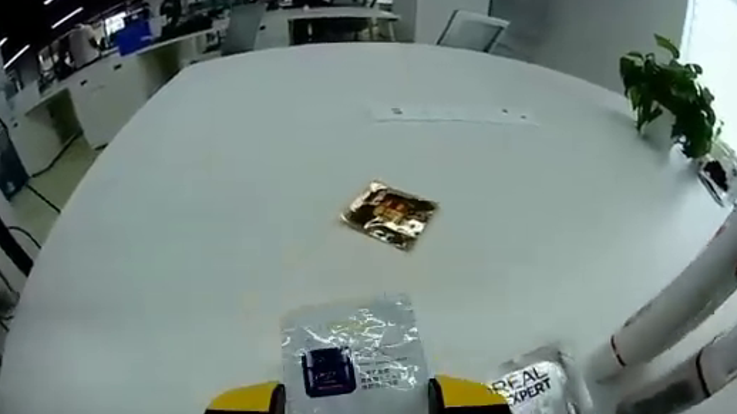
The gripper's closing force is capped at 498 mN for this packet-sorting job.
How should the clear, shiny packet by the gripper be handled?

Grip it gently to avoid tearing it.

With the gripper opened to 4 in, will the crinkled gold foil sachet seen at x=387, y=214 fit between the fingers?

Yep.

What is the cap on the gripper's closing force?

The closing force is capped at 498 mN.

Ranking the crinkled gold foil sachet seen at x=387, y=214 and the dark blue label seen at x=329, y=373 by distance from the camera, which comes out farther?

The crinkled gold foil sachet.

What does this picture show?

A gripper with yellow-tipped fingers is at a white table with several shiny packets and a leafy plant on it, in an office-like room.

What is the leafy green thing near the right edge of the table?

A potted plant

